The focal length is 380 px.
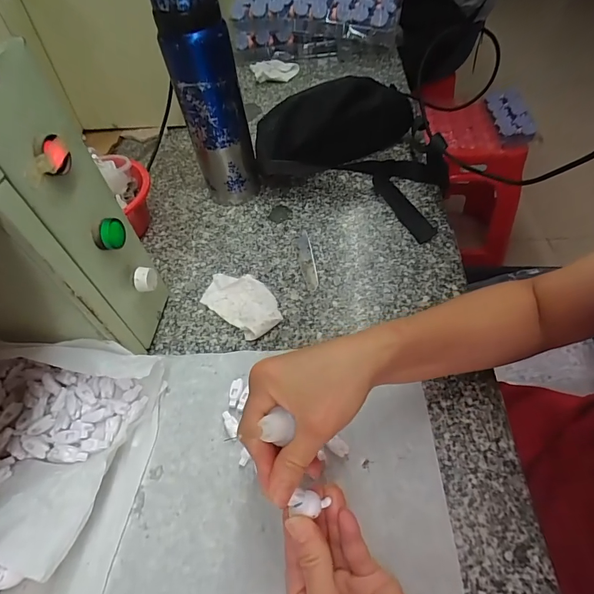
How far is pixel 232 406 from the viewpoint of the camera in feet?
1.237

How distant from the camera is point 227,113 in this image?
1.602 feet

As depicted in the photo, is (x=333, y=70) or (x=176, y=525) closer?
(x=176, y=525)

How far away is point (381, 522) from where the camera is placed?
312mm

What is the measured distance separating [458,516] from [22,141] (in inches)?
16.88

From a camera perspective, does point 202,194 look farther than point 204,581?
Yes

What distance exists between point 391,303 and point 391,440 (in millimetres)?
158

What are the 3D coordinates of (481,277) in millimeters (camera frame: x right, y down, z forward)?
(518, -55, 1080)

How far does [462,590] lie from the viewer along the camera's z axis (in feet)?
0.922

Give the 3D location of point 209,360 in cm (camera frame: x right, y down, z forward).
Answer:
(-9.6, 6.9, 42.0)

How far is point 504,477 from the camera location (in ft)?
1.060

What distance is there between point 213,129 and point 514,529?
1.702ft

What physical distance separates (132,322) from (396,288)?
300 mm

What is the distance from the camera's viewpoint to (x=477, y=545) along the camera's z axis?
29.6 cm

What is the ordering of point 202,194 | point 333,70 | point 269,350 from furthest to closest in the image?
point 333,70 → point 202,194 → point 269,350

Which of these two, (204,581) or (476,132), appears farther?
(476,132)

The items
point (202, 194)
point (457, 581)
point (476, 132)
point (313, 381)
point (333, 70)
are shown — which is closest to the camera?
point (313, 381)

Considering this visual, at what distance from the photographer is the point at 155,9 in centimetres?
40.3

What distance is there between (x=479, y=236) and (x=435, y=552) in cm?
158.4

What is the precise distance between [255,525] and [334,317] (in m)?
0.221

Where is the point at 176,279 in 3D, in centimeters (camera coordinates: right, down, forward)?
(-15.8, -2.3, 50.3)

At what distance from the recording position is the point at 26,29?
604 mm

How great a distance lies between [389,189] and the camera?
0.571 m
